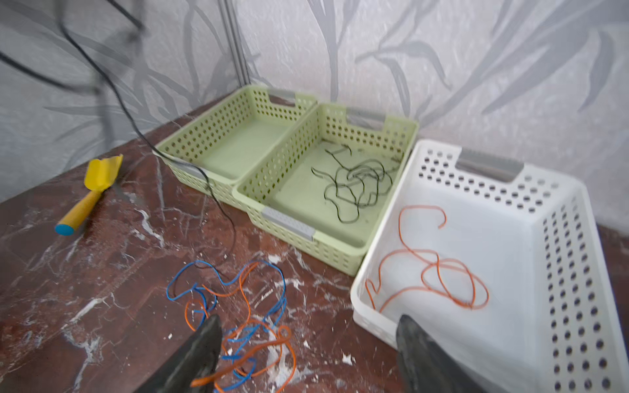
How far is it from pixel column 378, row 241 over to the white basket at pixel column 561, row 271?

About 22.8 centimetres.

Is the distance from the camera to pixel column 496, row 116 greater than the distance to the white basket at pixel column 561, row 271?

Yes.

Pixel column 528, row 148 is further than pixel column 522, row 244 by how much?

About 6.2 centimetres.

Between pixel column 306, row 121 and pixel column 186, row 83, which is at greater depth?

Pixel column 186, row 83.

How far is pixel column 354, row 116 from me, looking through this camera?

About 46.3 centimetres.

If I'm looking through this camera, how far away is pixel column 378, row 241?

About 26.0 centimetres.

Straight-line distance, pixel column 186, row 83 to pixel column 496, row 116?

About 80.2 centimetres.

